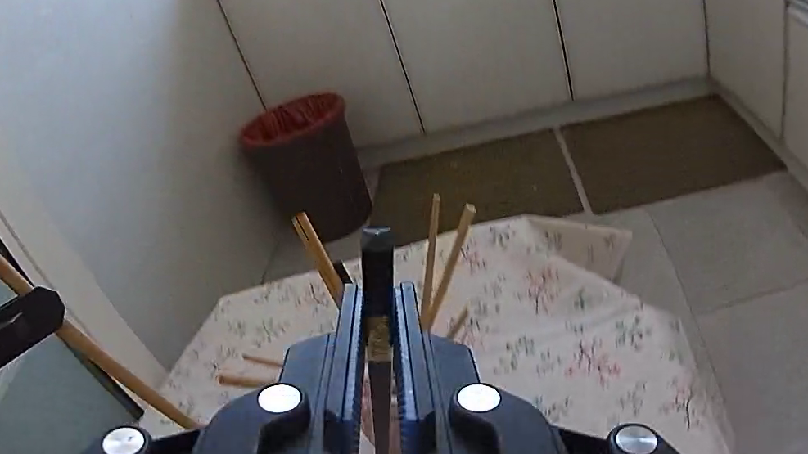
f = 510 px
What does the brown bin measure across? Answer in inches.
8.7

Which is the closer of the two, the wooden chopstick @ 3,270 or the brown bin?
wooden chopstick

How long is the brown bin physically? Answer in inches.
14.2

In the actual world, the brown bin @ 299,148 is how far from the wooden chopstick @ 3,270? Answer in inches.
36.3

